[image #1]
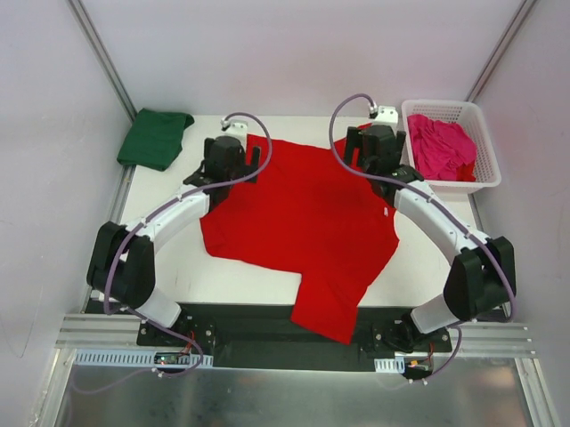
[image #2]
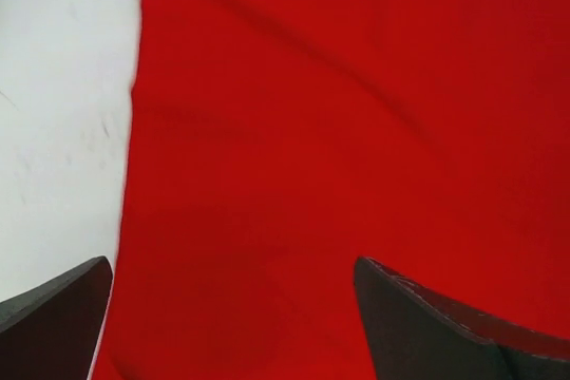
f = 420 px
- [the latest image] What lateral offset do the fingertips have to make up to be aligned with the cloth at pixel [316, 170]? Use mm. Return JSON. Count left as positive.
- {"left_mm": -61}
